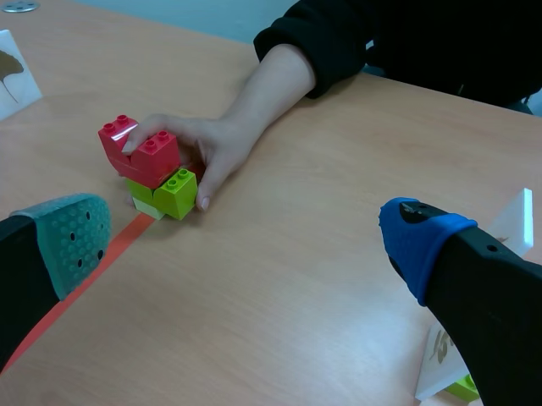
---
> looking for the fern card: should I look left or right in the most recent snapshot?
left
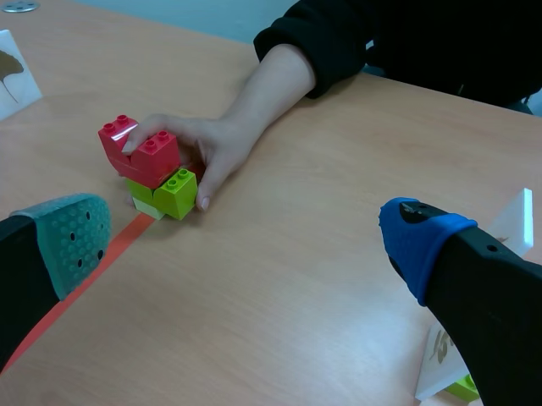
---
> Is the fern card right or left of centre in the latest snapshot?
left
